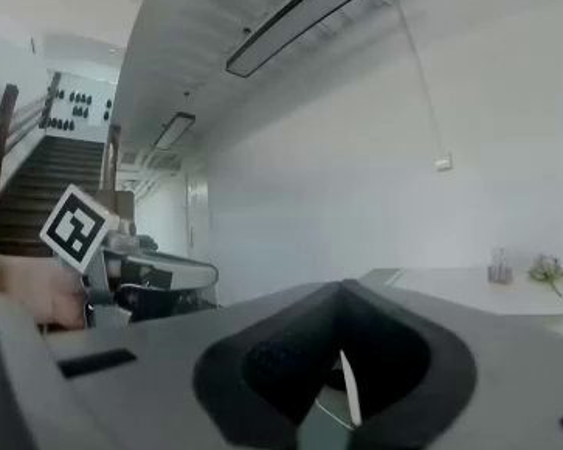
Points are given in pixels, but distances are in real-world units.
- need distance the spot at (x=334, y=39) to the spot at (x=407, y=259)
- 180 centimetres
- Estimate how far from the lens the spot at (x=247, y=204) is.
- 256 centimetres
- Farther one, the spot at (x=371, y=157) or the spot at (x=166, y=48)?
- The spot at (x=166, y=48)
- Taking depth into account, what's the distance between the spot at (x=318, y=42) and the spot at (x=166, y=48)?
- 138 centimetres
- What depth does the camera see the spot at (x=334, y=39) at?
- 151 centimetres
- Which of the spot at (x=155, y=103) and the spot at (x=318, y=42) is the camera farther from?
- The spot at (x=155, y=103)
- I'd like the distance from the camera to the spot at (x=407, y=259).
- 126 centimetres
